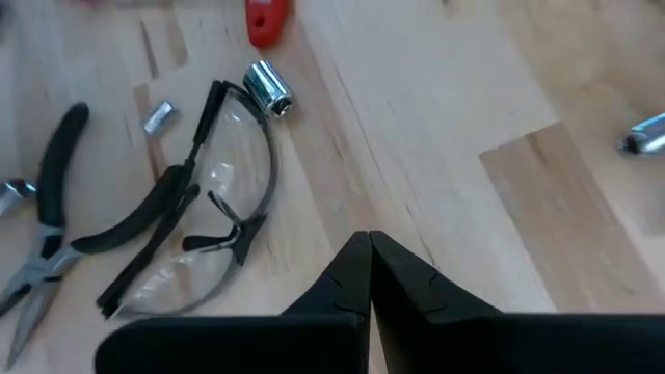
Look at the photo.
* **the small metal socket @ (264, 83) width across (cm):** 1.8
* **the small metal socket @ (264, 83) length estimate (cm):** 3.2
